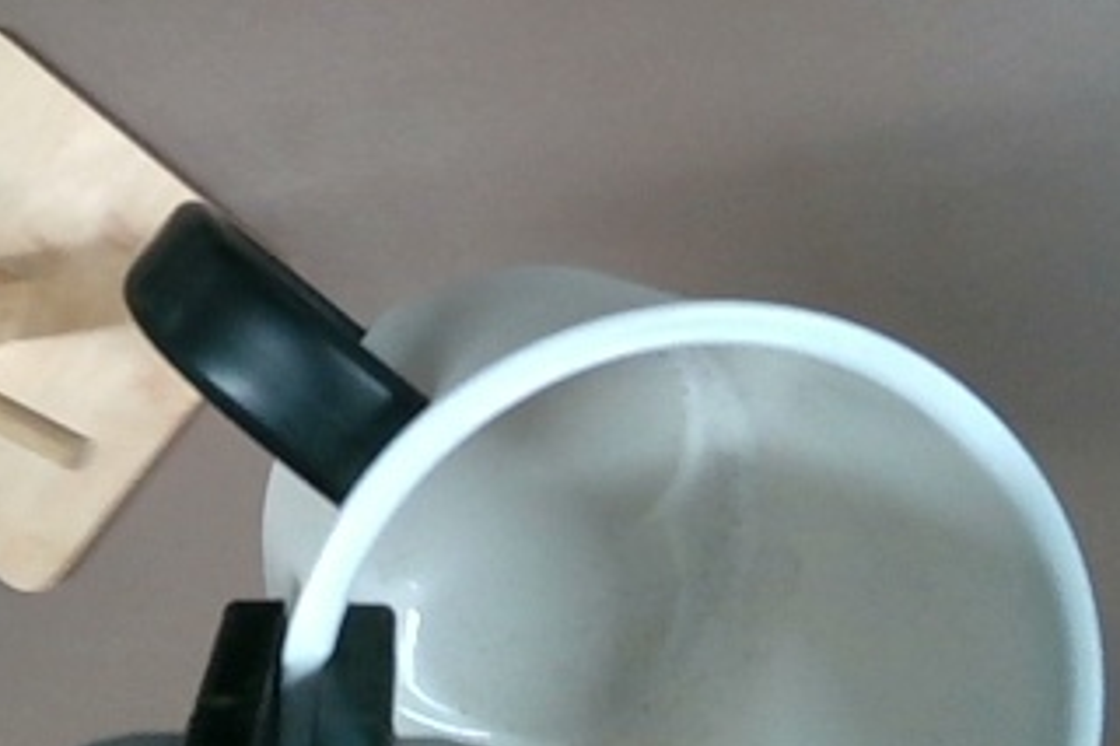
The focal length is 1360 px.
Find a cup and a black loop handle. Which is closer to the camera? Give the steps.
Cup: pixel (715, 551), depth ≈ 21.7 cm
Black loop handle: pixel (274, 355), depth ≈ 15.4 cm
Depths: 15.4 < 21.7
Answer: black loop handle
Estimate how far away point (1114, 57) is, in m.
0.484
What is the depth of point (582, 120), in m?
0.503
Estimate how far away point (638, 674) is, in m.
0.219
